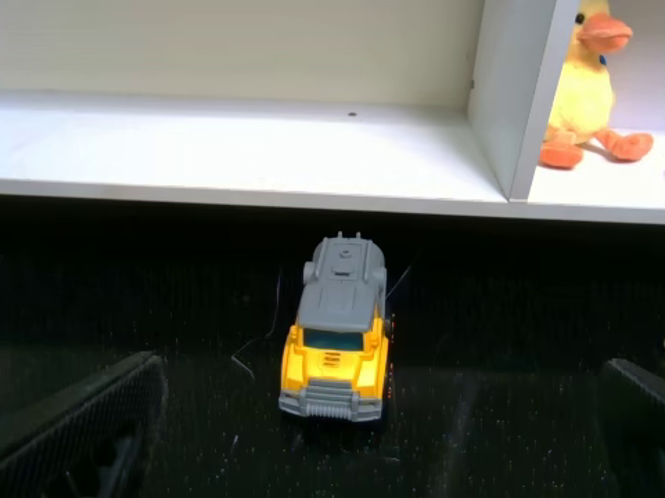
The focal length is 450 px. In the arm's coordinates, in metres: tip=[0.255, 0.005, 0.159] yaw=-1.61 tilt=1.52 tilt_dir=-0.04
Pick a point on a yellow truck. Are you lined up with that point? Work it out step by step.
Yellow truck: pixel (334, 332)
Where the gripper would land if lowered vertically: below the picture
Offset right in the picture ≈ -0.015 m
Offset up in the picture ≈ 0.123 m
Picture right, in the arm's axes = (cos(yaw), sin(yaw)) = (cos(-1.61), sin(-1.61)) = (-0.039, -0.999)
Picture up, in the arm's axes = (-sin(yaw), cos(yaw)) = (0.999, -0.039)
Move = offset right * picture right + offset up * picture up = -0.015 * (-0.039, -0.999) + 0.123 * (0.999, -0.039) = (0.123, 0.010) m
Goal = tip + move = (0.255, 0.005) + (0.123, 0.010) = (0.378, 0.015) m
Distance to move = sqrt(0.123^2 + 0.010^2) = 0.123 m
Lined up (within 0.02 m)? 0.123 >= 0.02, so no
